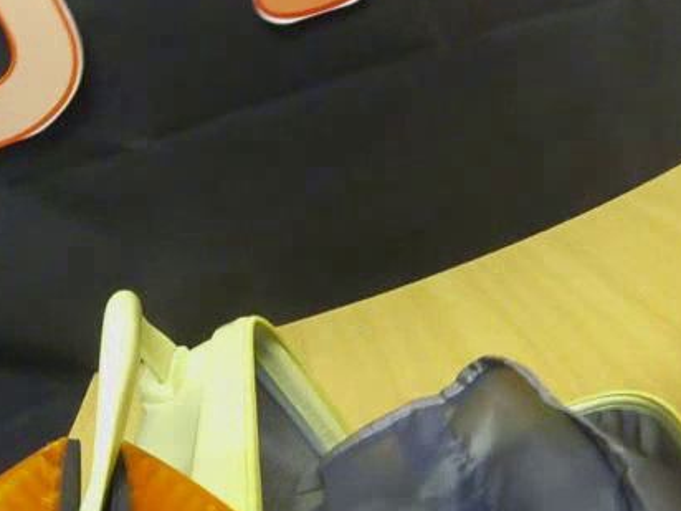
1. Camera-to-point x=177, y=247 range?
Looks like 543 millimetres.
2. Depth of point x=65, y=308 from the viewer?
Close to 511 millimetres.
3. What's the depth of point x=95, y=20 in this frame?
Estimated at 395 millimetres.
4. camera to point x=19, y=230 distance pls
It's roughly 465 millimetres from the lens.
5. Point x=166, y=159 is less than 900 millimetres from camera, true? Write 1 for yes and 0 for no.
1
